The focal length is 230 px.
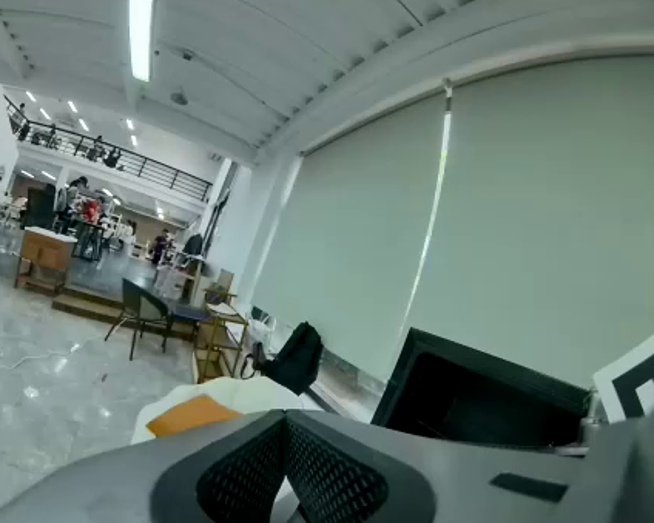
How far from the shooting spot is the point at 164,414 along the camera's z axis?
2.456ft

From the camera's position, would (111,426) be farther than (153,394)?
No

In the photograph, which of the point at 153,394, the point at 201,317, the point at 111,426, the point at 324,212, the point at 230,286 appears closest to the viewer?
the point at 111,426

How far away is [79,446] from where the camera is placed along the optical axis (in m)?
0.48

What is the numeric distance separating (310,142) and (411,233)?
66.24 inches

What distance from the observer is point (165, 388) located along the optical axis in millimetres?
1283

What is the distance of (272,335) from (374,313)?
1.14 m

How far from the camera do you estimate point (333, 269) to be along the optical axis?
159.2 cm

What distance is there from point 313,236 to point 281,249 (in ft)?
1.53

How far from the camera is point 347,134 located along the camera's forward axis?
2.06 meters

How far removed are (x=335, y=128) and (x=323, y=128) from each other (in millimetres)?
182

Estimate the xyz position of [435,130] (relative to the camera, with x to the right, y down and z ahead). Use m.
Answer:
(0.666, -0.792, 1.334)

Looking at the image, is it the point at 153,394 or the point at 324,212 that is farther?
the point at 324,212

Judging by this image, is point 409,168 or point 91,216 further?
point 91,216

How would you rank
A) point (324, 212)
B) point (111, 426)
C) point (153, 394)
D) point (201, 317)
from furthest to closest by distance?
point (201, 317) → point (324, 212) → point (153, 394) → point (111, 426)

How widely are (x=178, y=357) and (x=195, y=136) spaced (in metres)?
2.84

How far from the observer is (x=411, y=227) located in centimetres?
126.4

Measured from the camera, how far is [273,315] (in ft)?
6.30

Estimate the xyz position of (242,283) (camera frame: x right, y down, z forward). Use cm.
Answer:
(-86.1, 21.1, 229.5)

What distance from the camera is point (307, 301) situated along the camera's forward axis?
167.4 centimetres

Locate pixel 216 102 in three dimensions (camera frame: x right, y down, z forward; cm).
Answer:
(-119.3, -193.3, 235.5)

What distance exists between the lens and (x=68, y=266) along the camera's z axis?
1.85 m

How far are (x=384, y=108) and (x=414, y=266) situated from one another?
1.27 metres
